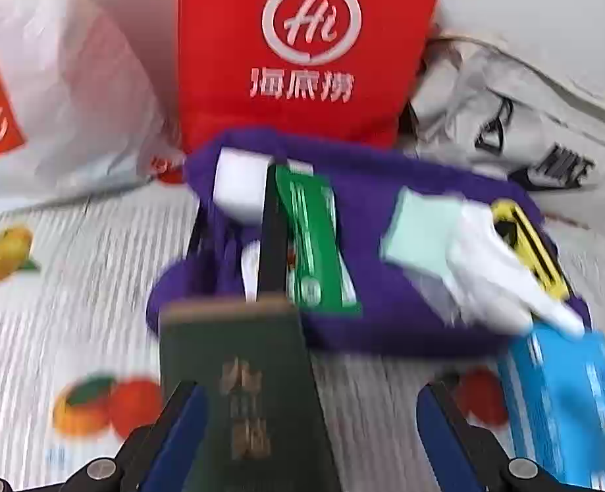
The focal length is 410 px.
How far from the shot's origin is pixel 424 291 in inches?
12.60

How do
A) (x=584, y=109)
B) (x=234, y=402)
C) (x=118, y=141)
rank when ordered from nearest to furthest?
(x=234, y=402)
(x=118, y=141)
(x=584, y=109)

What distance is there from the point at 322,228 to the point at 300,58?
6.22 inches

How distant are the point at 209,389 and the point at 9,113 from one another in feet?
0.787

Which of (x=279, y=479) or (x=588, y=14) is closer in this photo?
(x=279, y=479)

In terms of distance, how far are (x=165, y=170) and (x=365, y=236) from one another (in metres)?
0.204

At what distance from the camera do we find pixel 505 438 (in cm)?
24.6

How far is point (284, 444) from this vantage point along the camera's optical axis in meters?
0.169

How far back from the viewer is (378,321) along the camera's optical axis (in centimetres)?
25.2

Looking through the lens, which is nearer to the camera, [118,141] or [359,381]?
[359,381]

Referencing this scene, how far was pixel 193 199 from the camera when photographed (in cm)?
36.0

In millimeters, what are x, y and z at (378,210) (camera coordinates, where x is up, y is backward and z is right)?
(35, -382, 73)

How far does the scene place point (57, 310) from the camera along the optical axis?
0.854ft

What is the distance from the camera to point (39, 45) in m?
0.202

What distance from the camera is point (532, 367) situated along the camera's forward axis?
0.238 meters

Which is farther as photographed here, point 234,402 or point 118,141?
point 118,141

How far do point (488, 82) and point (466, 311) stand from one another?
0.244m

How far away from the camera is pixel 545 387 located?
221 millimetres

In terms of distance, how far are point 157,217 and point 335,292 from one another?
0.553ft

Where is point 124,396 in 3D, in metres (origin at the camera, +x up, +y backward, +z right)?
(-0.094, -0.229, -0.115)

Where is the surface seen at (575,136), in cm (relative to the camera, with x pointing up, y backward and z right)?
(13.6, -38.0, 31.4)

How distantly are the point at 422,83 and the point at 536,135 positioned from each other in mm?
136

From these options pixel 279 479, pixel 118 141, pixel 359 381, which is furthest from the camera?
pixel 118 141
